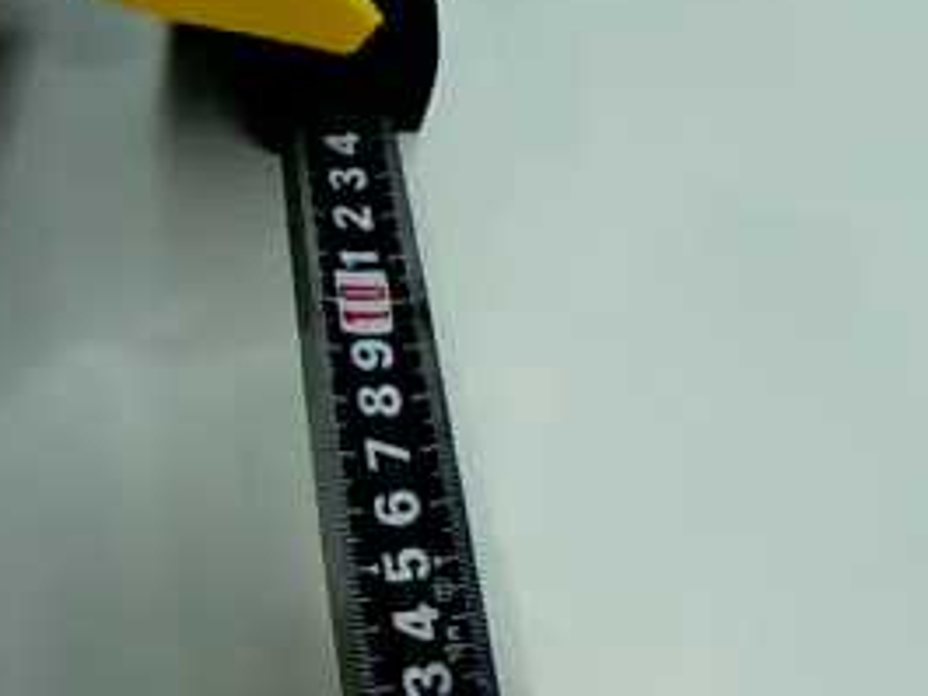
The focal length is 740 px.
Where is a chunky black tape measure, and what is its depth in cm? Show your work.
Pixel: (390, 494)
Edges: (318, 505), (460, 479)
Size in the image = √((460 - 318)² + (505 - 479)²) = 144 px
Actual size ≈ 2.3 cm
Depth = focal length · actual size / size in the image = 740 · 2.3 / 144 = 11.8 cm
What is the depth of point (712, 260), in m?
0.154
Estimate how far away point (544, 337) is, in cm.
14.9
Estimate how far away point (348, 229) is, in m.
0.131
